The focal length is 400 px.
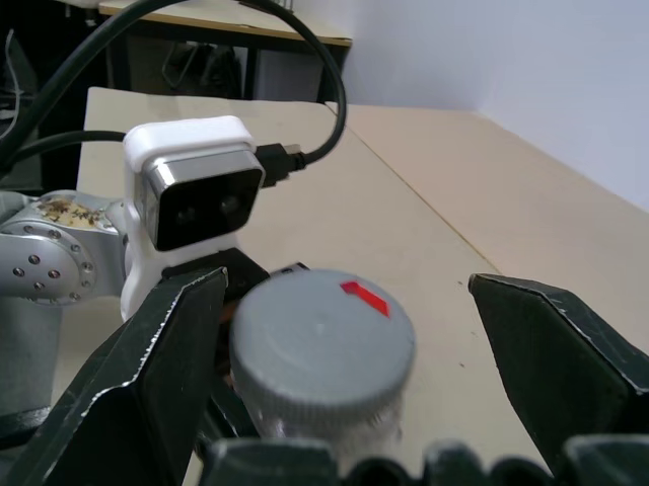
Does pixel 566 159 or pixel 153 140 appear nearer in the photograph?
pixel 153 140

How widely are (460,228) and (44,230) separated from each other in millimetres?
406

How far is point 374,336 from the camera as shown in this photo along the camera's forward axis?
0.099 metres

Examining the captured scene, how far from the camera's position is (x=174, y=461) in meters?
0.065

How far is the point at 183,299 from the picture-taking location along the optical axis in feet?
0.242

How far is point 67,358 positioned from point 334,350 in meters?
0.234

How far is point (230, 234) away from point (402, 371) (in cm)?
10.3

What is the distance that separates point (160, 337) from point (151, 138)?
0.293 ft

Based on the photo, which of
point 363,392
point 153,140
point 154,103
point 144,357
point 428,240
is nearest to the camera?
point 144,357

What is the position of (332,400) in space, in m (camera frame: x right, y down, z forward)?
(0.003, 0.033, 0.085)

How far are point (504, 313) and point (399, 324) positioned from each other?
0.086ft

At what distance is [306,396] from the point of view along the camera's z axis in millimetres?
85

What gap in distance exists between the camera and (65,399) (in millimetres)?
57

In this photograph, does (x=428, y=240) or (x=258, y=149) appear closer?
(x=258, y=149)

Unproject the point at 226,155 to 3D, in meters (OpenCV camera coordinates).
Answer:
(-0.033, -0.031, 0.142)

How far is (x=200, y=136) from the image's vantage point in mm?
139

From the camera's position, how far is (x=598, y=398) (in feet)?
0.203

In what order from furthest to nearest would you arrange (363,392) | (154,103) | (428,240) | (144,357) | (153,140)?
(154,103) → (428,240) → (153,140) → (363,392) → (144,357)

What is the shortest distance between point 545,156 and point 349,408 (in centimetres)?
83.6

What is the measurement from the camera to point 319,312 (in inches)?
4.09

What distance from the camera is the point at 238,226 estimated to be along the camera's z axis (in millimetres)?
166

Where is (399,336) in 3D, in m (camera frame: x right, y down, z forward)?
(0.020, 0.023, 0.100)

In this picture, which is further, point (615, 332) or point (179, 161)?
point (179, 161)
